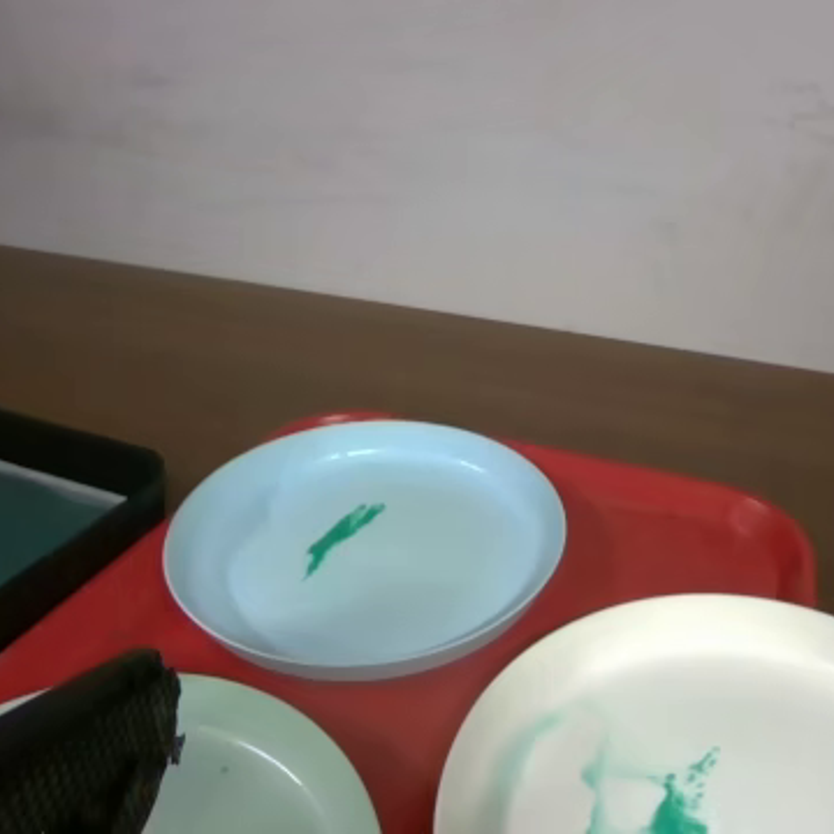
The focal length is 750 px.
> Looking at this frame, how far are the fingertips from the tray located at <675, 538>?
0.314 meters
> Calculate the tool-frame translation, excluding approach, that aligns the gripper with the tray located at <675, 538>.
0.076 meters to the right, 0.154 meters down
